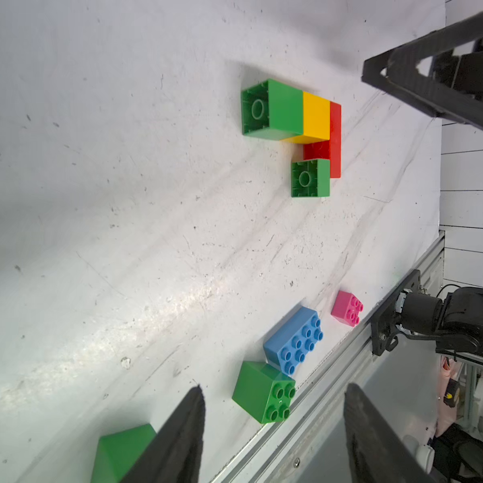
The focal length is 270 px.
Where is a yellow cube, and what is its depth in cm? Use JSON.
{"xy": [316, 104], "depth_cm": 22.7}
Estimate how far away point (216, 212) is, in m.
0.208
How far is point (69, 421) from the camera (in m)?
0.154
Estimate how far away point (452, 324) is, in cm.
40.5
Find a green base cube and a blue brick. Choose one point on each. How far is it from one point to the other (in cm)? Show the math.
Green base cube: pixel (310, 173), depth ~ 24.8 cm
Blue brick: pixel (294, 339), depth ~ 26.2 cm
Difference across the image ~ 14.7 cm
Depth difference = 26.2 - 24.8 = 1.4 cm
Total distance = sqrt(difference across the image**2 + depth difference**2) = sqrt(14.7**2 + 1.4**2) = 14.8 cm
